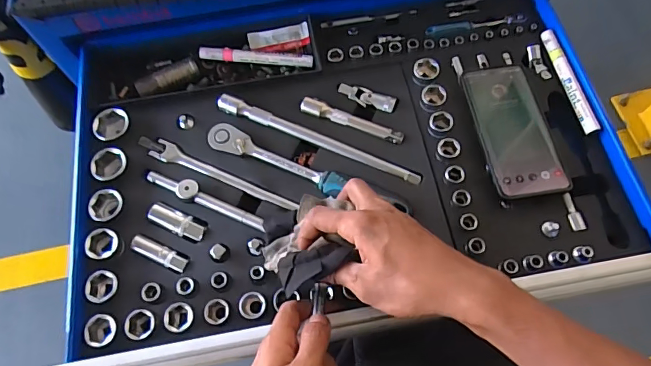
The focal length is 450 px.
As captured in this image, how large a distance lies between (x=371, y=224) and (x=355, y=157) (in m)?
0.153

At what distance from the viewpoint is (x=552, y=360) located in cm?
29.9

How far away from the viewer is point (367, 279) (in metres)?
0.352

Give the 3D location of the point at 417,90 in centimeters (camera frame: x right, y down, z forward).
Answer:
(10.7, -10.7, 52.1)

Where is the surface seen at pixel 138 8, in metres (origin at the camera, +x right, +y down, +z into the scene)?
(-0.210, -0.196, 0.505)

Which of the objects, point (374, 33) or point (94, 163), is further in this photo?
point (374, 33)

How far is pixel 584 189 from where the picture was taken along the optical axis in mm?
467

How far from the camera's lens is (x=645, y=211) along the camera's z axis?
0.444 m

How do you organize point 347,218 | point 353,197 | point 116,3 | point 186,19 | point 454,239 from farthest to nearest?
point 186,19 → point 116,3 → point 454,239 → point 353,197 → point 347,218

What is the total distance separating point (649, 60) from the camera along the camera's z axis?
4.662 ft

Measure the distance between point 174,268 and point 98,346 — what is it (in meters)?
0.096

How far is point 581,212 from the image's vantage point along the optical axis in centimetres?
45.9

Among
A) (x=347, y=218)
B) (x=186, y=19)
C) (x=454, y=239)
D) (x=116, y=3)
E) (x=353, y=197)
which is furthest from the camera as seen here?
(x=186, y=19)

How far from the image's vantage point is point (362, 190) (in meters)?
0.404

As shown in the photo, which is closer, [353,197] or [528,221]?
[353,197]

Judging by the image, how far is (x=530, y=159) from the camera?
47.0 centimetres

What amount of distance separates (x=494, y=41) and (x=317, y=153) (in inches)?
9.97

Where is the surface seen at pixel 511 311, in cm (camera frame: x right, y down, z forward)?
(12.9, 8.9, 31.3)

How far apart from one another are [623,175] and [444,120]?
189 mm

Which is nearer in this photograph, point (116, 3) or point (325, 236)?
point (325, 236)

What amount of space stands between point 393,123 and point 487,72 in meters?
0.121

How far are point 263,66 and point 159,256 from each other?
26.0 cm

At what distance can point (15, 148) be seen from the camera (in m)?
1.574
